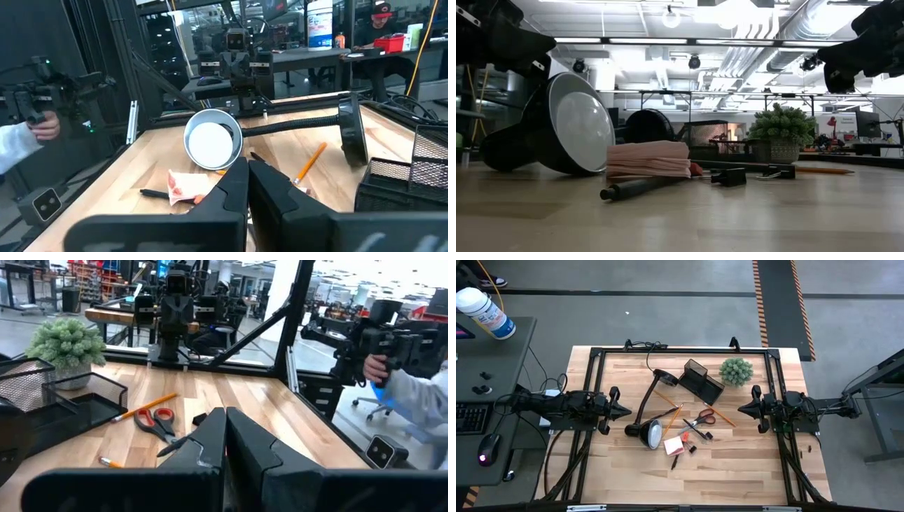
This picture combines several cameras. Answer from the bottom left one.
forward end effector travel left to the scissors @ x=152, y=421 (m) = 0.294
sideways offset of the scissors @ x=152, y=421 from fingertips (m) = 0.110 to the left
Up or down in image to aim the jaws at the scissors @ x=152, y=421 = down
